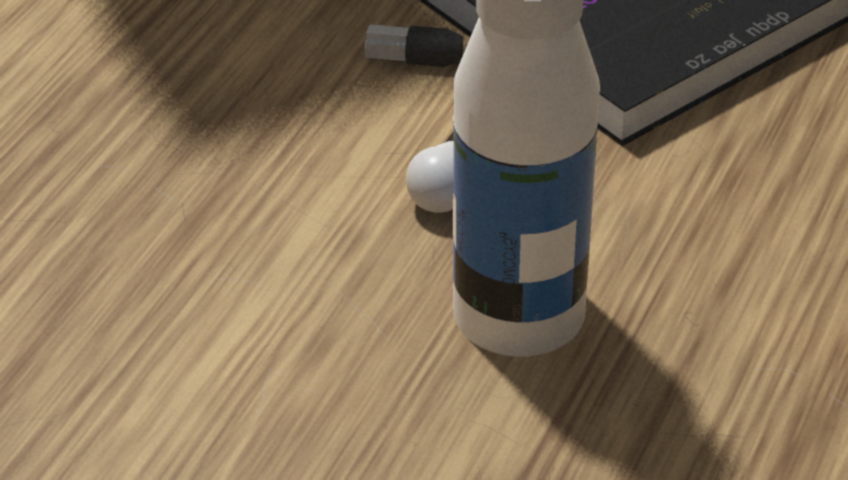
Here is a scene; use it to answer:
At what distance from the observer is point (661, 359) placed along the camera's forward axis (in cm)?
63.2

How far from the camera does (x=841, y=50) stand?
750 mm

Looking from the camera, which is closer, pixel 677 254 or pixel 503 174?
pixel 503 174

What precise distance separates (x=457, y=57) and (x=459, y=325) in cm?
13.5

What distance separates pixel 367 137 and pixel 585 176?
0.137 metres

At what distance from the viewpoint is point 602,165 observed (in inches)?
27.63

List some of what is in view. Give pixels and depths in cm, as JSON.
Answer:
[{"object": "plug", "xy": [414, 45], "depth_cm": 73.7}]

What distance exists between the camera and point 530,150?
57.7cm

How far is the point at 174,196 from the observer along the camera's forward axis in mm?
691

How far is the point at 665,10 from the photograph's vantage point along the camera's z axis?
741 mm

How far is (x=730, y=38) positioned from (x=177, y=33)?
0.206m

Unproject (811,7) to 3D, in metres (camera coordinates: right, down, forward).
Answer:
(0.142, -0.085, 0.742)

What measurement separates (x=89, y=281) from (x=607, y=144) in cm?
18.7

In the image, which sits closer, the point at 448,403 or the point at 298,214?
the point at 448,403

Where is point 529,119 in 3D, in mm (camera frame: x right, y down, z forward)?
(30, -34, 571)

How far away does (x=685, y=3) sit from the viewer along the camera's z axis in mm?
745

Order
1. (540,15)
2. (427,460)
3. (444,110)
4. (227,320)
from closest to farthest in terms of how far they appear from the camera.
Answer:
(540,15) < (427,460) < (227,320) < (444,110)

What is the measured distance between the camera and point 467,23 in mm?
758
